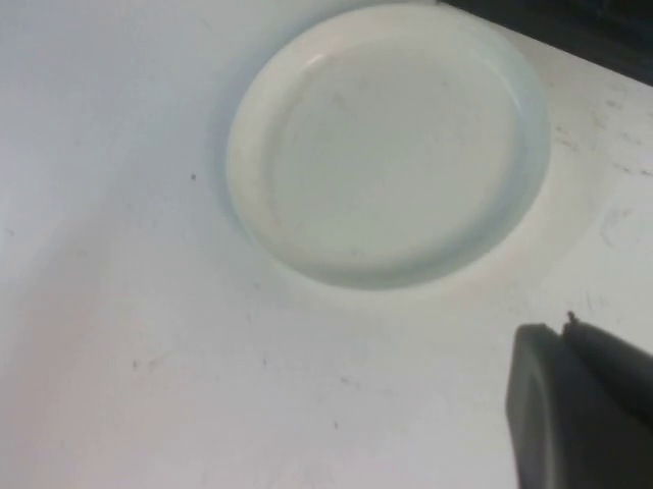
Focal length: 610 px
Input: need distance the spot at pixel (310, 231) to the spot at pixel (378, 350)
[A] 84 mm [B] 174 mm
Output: [A] 84 mm
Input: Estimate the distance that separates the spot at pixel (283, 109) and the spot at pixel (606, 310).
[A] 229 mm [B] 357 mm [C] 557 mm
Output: [A] 229 mm
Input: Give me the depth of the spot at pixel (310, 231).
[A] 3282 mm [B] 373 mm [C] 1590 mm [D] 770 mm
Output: [B] 373 mm
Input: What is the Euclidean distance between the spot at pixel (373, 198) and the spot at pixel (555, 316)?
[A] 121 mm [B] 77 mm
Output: [A] 121 mm
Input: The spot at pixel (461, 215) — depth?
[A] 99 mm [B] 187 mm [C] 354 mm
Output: [C] 354 mm
